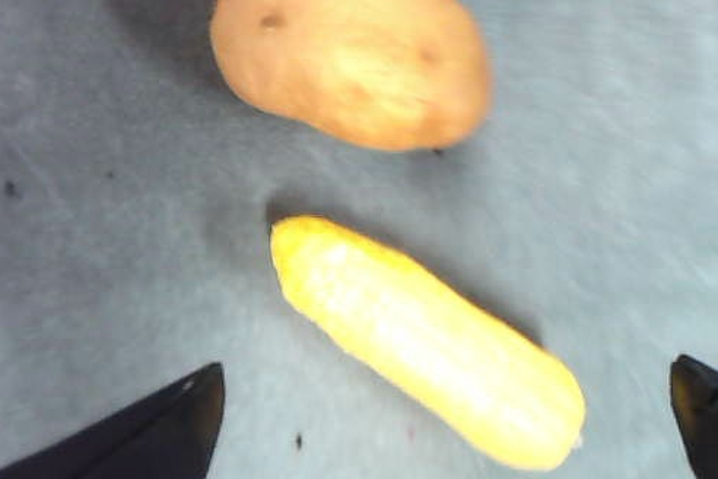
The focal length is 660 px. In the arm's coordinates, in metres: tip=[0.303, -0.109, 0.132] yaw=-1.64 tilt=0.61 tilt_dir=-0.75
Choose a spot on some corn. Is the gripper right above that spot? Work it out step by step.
Corn: at (426, 340)
Where the gripper would land: (316, 352)
Offset right in the picture ~ 0.029 m
Offset up in the picture ~ 0.005 m
Picture right, in the arm's axes = (cos(yaw), sin(yaw)) = (cos(-1.64), sin(-1.64)) = (-0.069, -0.998)
Picture up, in the arm's axes = (-sin(yaw), cos(yaw)) = (0.998, -0.069)
Move = offset right * picture right + offset up * picture up = 0.029 * (-0.069, -0.998) + 0.005 * (0.998, -0.069) = (0.003, -0.029) m
Target = tip + move = (0.303, -0.109) + (0.003, -0.029) = (0.306, -0.138) m
Length of the move = sqrt(0.003**2 + (-0.029)**2) = 0.029 m
Lined up (within 0.02 m)? 0.029 >= 0.02, so no
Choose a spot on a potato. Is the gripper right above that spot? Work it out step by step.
Potato: at (353, 46)
Where the gripper would land: (316, 352)
Offset right in the picture ~ -0.002 m
Offset up in the picture ~ 0.095 m
Picture right, in the arm's axes = (cos(yaw), sin(yaw)) = (cos(-1.64), sin(-1.64)) = (-0.069, -0.998)
Picture up, in the arm's axes = (-sin(yaw), cos(yaw)) = (0.998, -0.069)
Move = offset right * picture right + offset up * picture up = -0.002 * (-0.069, -0.998) + 0.095 * (0.998, -0.069) = (0.095, -0.005) m
Target = tip + move = (0.303, -0.109) + (0.095, -0.005) = (0.398, -0.114) m
Length of the move = sqrt(0.095**2 + (-0.005)**2) = 0.095 m
Lined up (within 0.02 m)? 0.095 >= 0.02, so no
